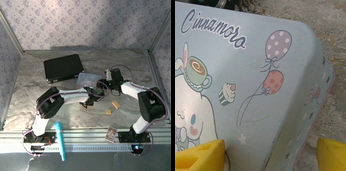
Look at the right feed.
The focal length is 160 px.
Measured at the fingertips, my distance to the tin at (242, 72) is 5 centimeters.
